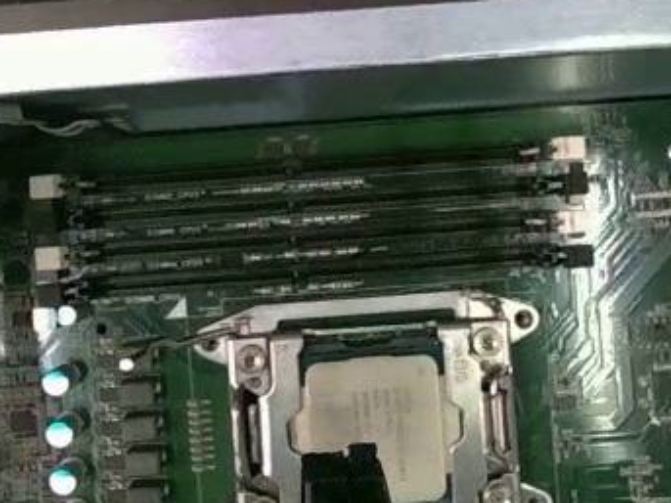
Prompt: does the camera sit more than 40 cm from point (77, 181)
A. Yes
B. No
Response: B

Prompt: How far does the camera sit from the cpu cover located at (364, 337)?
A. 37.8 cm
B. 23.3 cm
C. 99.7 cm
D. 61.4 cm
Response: B

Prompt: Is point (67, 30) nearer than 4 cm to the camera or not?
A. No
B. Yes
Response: A

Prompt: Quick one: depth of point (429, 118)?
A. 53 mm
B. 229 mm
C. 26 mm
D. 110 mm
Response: B

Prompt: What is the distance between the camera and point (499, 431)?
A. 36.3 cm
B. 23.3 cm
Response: B

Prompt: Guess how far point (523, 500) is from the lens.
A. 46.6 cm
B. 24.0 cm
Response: B

